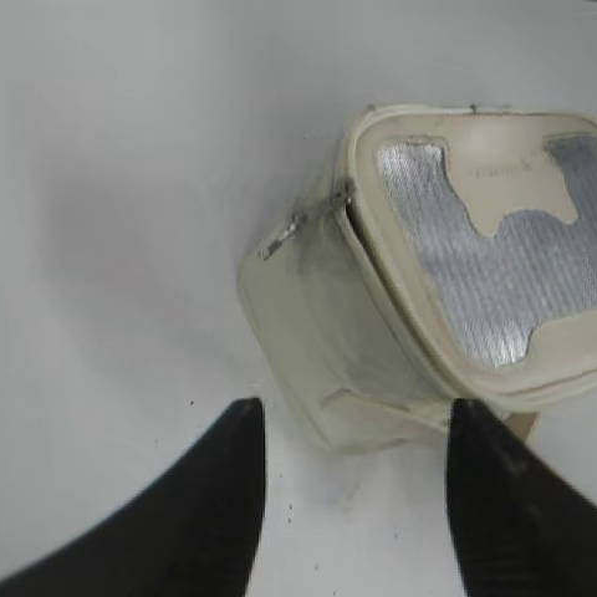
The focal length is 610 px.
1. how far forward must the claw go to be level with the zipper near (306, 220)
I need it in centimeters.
16.6 cm forward.
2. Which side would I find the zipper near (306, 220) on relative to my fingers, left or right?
Left!
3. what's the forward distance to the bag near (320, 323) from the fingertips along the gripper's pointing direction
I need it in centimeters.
16.4 cm along the approach axis.
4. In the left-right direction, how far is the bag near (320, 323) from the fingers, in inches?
0.6 in to the left, more or less.
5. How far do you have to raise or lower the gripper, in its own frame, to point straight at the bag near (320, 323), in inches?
The gripper should go 2.1 in down.
